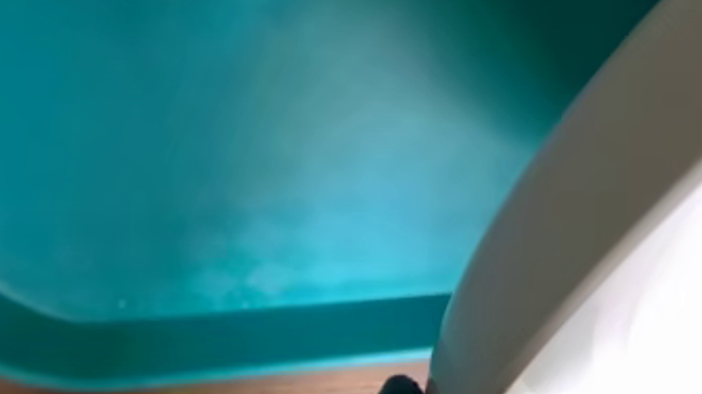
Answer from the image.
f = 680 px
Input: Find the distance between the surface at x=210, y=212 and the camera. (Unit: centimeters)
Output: approx. 19.3 centimeters
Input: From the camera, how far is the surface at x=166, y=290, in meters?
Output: approx. 0.213 meters
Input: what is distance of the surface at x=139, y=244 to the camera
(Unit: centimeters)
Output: approx. 20.1 centimeters
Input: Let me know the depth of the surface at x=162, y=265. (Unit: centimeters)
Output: approx. 20.7 centimeters
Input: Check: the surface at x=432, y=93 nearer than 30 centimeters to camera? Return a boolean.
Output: true
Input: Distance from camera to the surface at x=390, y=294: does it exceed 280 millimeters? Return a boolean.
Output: false
